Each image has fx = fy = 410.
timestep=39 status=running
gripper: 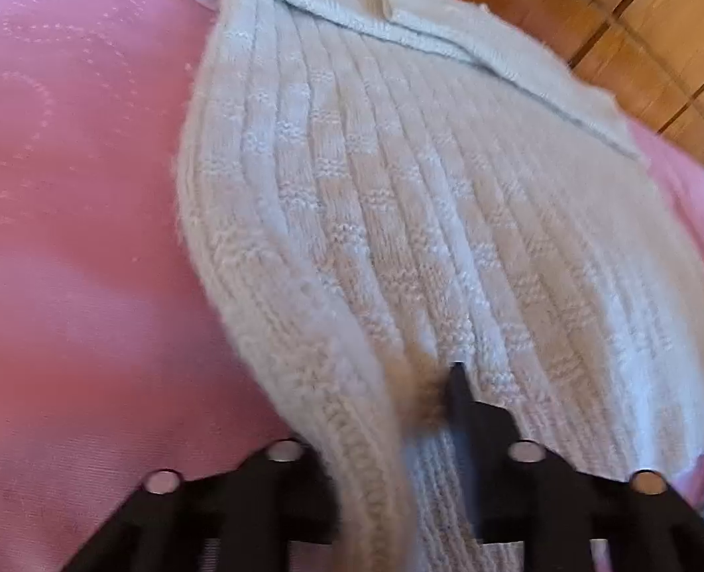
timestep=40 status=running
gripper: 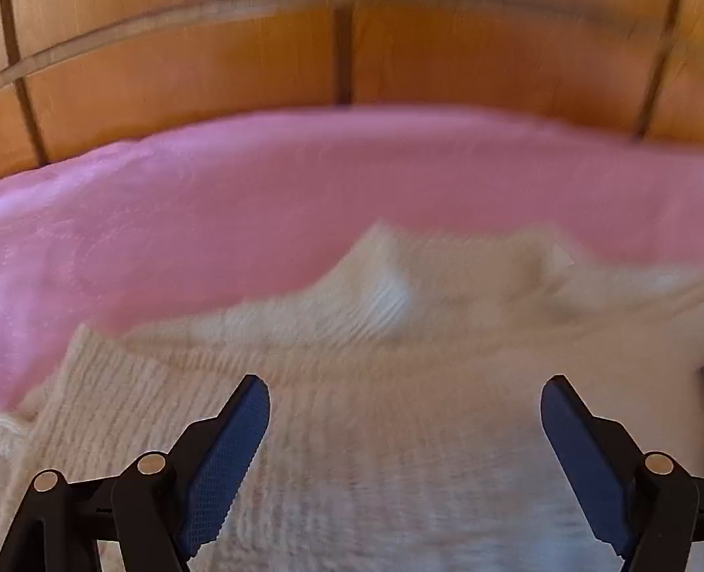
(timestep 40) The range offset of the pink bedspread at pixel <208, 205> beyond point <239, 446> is 0.187 m.
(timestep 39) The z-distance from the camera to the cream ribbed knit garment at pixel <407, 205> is 0.164 m.
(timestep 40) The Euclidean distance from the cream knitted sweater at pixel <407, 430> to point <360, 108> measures 0.359 m.
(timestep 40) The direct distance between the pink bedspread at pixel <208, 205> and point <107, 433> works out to 0.177 m.
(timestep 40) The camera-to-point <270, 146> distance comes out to 0.343 m.
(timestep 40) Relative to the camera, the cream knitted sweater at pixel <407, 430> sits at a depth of 0.150 m.
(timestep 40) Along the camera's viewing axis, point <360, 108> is 0.411 m out.
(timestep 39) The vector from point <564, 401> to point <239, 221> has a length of 0.135 m.
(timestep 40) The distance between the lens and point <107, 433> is 0.153 m.
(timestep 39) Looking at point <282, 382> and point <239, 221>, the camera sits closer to point <282, 382>.
